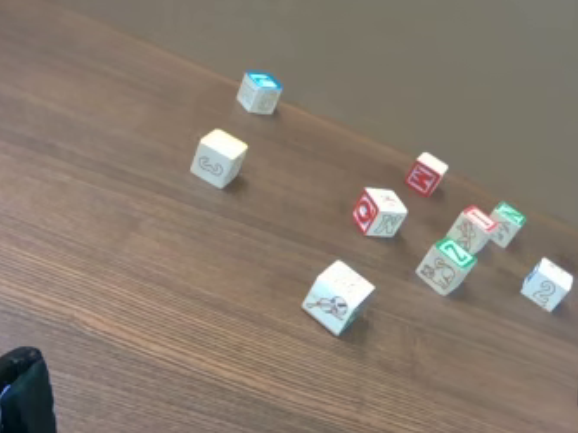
**Of the two upright gridlines in a rule-of-thirds overlay, which one, left or right, is more distant from the pinched cube at (381, 210)?
[1] right [2] left**
[2] left

**If the pinched cube at (381, 210) were dragged vertically to the bottom of the photo, would the bottom-right quarter contain it?
[1] yes [2] no**
[1] yes

